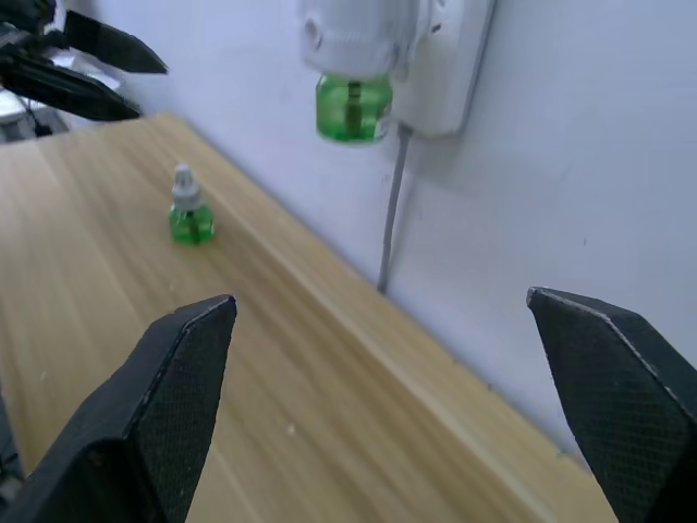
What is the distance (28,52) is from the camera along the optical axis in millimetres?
255

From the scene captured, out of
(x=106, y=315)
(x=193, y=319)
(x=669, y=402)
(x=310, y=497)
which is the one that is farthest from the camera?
(x=106, y=315)

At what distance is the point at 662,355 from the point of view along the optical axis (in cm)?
6.7

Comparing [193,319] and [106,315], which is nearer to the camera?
[193,319]

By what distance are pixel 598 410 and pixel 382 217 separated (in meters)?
0.333

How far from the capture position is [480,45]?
0.245 metres

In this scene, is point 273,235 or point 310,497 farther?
point 273,235

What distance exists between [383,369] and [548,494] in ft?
0.437

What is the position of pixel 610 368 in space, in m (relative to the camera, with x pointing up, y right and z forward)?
(-0.019, 0.045, 0.072)

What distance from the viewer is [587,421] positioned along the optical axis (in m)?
0.078

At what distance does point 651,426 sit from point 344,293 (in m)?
0.319

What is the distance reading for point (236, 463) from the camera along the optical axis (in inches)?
10.31

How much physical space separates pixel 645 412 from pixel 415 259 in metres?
0.344

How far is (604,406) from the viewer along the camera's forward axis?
0.239 feet

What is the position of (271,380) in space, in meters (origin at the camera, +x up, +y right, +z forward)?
(-0.089, -0.056, 0.307)

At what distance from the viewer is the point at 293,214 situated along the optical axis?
523 millimetres

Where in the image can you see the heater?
(351, 31)

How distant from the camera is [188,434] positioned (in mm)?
73

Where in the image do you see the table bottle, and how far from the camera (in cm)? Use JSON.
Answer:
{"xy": [191, 210], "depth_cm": 41.5}
